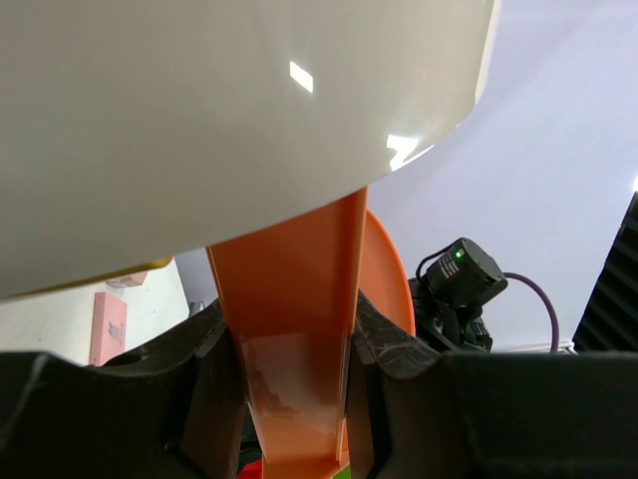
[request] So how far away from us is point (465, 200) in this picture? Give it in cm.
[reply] 77.9
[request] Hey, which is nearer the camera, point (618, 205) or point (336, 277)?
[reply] point (336, 277)
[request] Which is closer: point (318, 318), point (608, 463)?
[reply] point (608, 463)
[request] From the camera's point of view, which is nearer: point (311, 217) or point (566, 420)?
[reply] point (566, 420)
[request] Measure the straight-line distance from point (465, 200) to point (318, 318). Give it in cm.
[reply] 75.7
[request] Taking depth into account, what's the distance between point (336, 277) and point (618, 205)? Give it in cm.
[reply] 100.4
